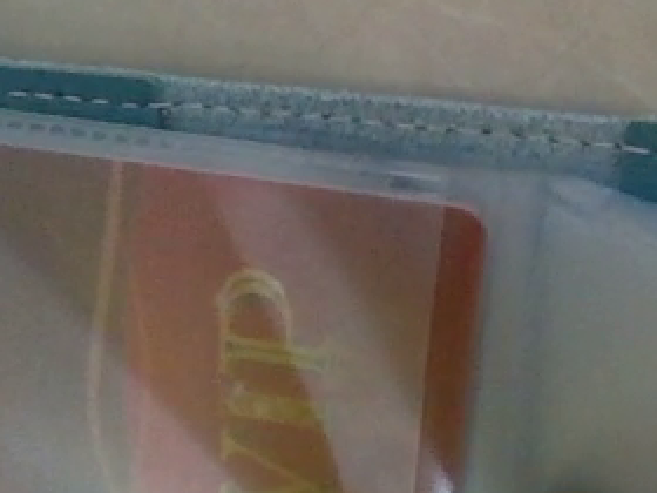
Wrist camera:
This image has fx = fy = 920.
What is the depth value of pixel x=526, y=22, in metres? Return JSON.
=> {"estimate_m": 0.079}
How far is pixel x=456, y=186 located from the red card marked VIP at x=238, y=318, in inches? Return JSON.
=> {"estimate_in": 1.0}
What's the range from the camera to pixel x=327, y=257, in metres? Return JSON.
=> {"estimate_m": 0.085}
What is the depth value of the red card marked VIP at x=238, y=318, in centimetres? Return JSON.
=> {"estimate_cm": 9.0}
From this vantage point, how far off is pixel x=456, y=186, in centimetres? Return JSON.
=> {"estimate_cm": 8.0}
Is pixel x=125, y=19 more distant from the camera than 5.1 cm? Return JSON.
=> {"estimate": true}
